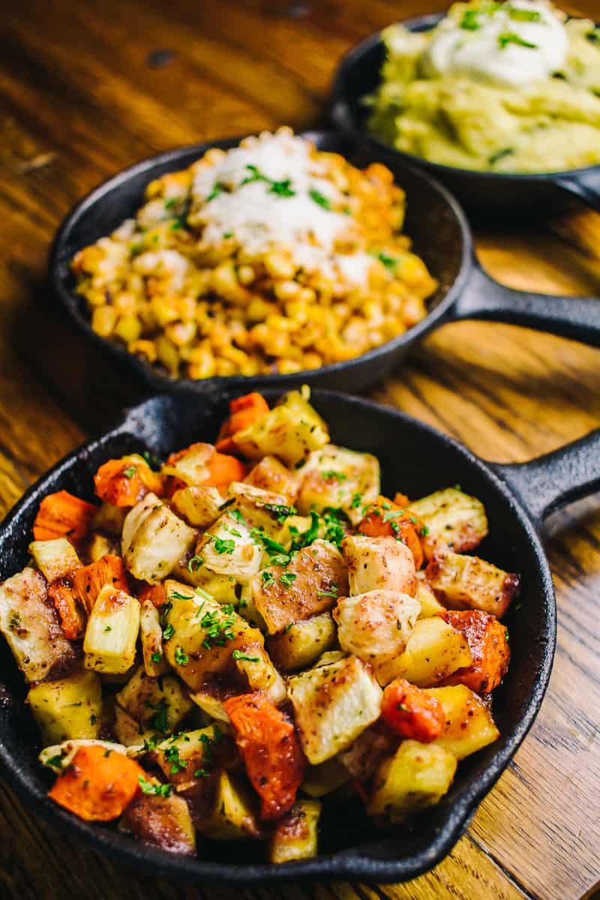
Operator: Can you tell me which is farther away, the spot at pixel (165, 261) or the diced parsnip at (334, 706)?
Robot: spot at pixel (165, 261)
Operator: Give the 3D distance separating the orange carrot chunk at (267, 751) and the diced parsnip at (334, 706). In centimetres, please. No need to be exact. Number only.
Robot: 2
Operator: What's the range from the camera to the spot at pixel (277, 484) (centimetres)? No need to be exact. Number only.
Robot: 42
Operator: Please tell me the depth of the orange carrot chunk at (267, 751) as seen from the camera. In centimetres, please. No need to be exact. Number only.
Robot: 35
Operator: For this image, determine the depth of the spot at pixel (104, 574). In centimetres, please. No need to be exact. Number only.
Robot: 39
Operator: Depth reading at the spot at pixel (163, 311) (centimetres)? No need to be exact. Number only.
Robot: 51
